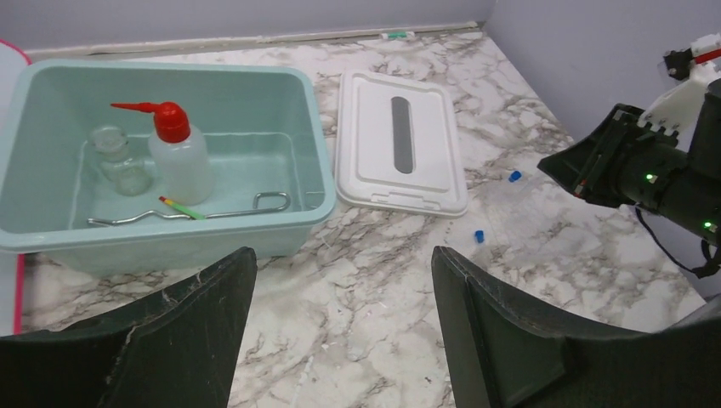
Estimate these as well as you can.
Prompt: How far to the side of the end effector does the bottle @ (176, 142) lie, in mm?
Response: 192mm left

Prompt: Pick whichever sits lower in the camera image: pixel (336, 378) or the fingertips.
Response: Pixel (336, 378)

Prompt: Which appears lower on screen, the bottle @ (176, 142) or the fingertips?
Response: The fingertips

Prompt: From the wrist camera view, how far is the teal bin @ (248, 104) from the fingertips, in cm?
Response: Approx. 38.2cm

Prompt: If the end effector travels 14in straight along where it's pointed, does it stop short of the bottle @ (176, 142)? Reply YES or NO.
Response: NO

